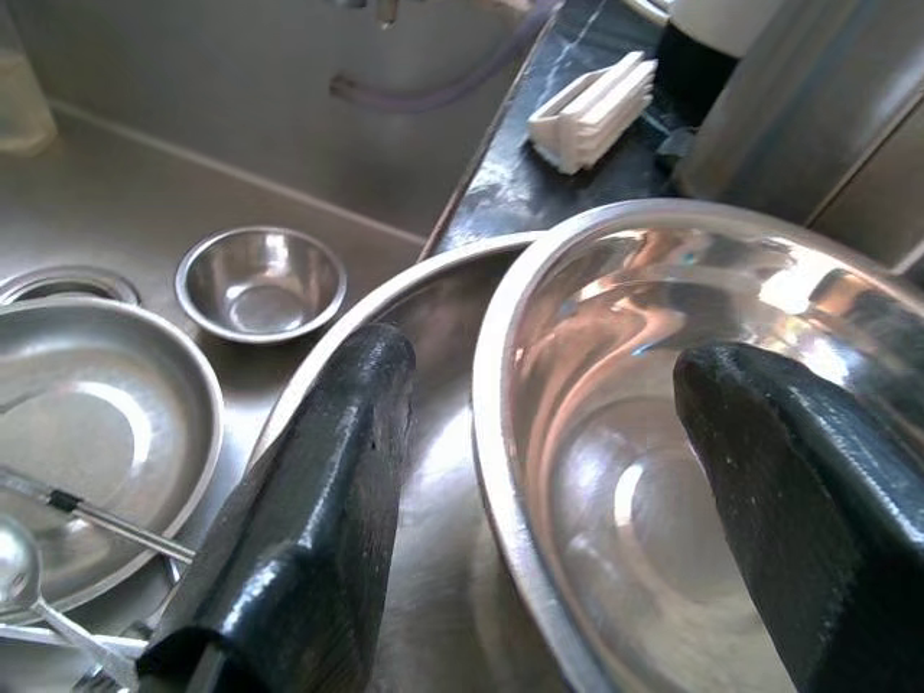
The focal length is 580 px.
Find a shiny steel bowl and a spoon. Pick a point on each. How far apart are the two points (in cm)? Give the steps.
Shiny steel bowl: at (257, 285), depth ≈ 45.7 cm
Spoon: at (20, 559), depth ≈ 30.1 cm
Offset across the image ≈ 17.3 cm
Depth offset = 45.7 - 30.1 = 15.6 cm
Straight-line distance = √(offset across the image² + depth offset²) = √(17.3² + 15.6²) = 23.3 cm
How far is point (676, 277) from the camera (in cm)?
15.2
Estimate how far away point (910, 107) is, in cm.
18.2
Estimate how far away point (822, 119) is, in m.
0.20
